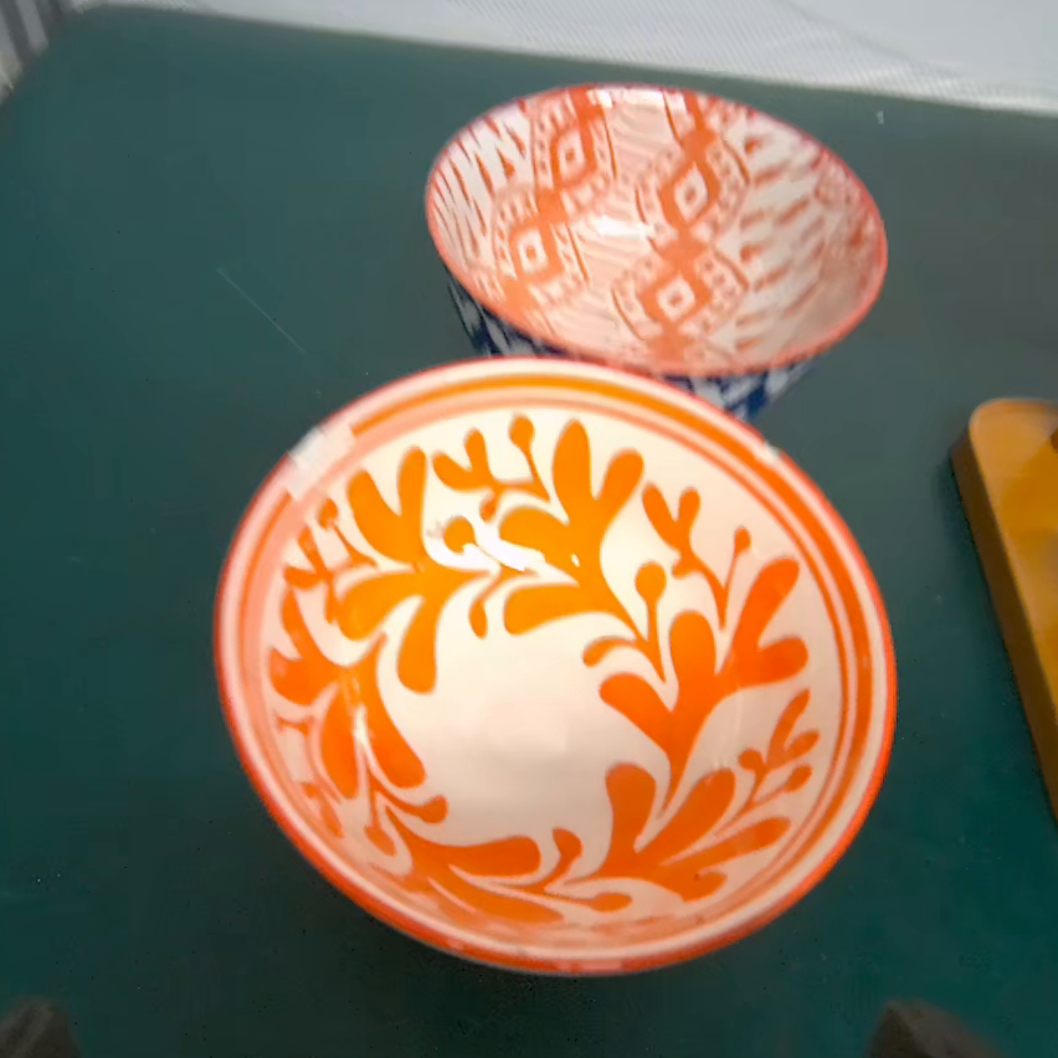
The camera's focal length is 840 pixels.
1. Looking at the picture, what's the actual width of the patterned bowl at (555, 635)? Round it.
11 cm.
